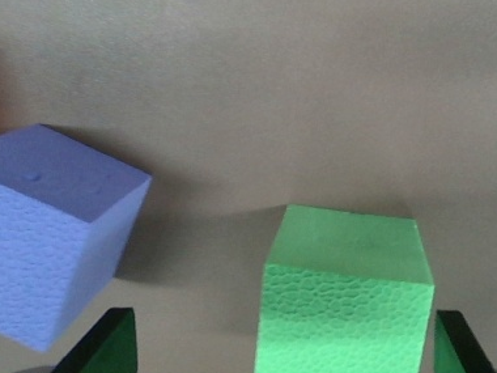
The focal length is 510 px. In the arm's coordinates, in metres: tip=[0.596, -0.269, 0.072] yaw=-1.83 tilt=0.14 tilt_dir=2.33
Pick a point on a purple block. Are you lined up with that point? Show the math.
Purple block: at (29, 216)
Where the gripper would land: (291, 309)
Error right in the image ≈ -0.095 m
Error up in the image ≈ 0.035 m
Image right, in the arm's axes = (cos(yaw), sin(yaw)) = (cos(-1.83), sin(-1.83)) = (-0.256, -0.967)
Image up, in the arm's axes = (-sin(yaw), cos(yaw)) = (0.967, -0.256)
Move = error right × image right + error up × image up = -0.095 × (-0.256, -0.967) + 0.035 × (0.967, -0.256) = (0.058, 0.083) m
New position = tip + move = (0.596, -0.269) + (0.058, 0.083) = (0.654, -0.186) m
Length of the move = √(0.058² + 0.083²) = 0.101 m
Lined up (within 0.02 m)? 0.101 ≥ 0.02, so no
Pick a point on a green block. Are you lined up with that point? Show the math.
Green block: at (348, 285)
Where the gripper would land: (291, 309)
Error right in the image ≈ 0.020 m
Error up in the image ≈ 0.010 m
Image right, in the arm's axes = (cos(yaw), sin(yaw)) = (cos(-1.83), sin(-1.83)) = (-0.256, -0.967)
Image up, in the arm's axes = (-sin(yaw), cos(yaw)) = (0.967, -0.256)
Move = error right × image right + error up × image up = 0.020 × (-0.256, -0.967) + 0.010 × (0.967, -0.256) = (0.005, -0.022) m
New position = tip + move = (0.596, -0.269) + (0.005, -0.022) = (0.601, -0.291) m
Length of the move = √(0.005² + (-0.022)²) = 0.023 m
Lined up (within 0.02 m)? 0.023 ≥ 0.02, so no
